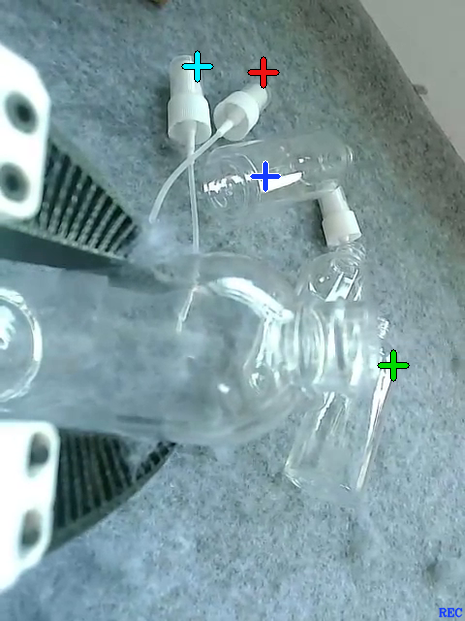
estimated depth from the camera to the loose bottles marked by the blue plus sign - 27.8 cm
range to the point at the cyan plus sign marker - 24.0 cm
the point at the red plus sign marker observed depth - 29.8 cm
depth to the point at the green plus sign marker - 31.9 cm
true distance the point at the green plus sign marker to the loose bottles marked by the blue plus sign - 16.3 cm
